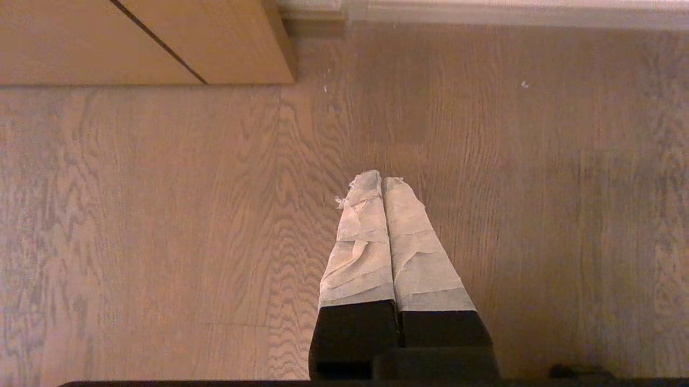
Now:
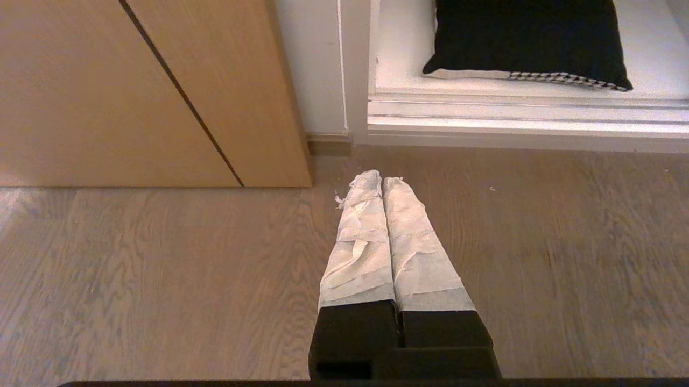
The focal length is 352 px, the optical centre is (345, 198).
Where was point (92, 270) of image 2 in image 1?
[41, 191]
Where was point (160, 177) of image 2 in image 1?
[92, 74]
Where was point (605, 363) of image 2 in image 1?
[615, 287]
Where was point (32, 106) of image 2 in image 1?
out of view
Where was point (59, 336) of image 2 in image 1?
[23, 265]
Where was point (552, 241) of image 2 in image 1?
[586, 153]
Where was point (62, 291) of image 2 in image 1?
[12, 217]
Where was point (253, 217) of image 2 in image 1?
[224, 125]
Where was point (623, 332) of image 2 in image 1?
[643, 256]
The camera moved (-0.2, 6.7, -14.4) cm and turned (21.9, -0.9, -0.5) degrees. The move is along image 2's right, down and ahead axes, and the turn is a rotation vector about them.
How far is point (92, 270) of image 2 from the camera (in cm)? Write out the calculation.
Match in image 1: (41, 191)
Lens distortion: small
With the camera's turn undone = (41, 191) rotated by (-21.9, 0.9, 0.5) degrees = (30, 328)
Disparity in x = 30 − 92 = -62 px
Pixels from centre = 30 − 345 = -315 px
Depth = (focal length × move right − pixels from centre × move ahead) ÷ disparity = (352 × (-0.2) − (-315) × (-14.4)) ÷ (-62) = (-70.4 − 4536) ÷ (-62) = -4606.4 ÷ (-62) = 74.3 cm
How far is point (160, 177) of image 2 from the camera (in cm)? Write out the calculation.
Match in image 1: (92, 74)
Lens distortion: small
With the camera's turn undone = (92, 74) rotated by (-21.9, 0.9, 0.5) degrees = (115, 212)
Disparity in x = 115 − 160 = -45 px
Pixels from centre = 115 − 345 = -230 px
Depth = (focal length × move right − pixels from centre × move ahead) ÷ disparity = (352 × (-0.2) − (-230) × (-14.4)) ÷ (-45) = (-70.4 − 3312) ÷ (-45) = -3382.4 ÷ (-45) = 75.2 cm
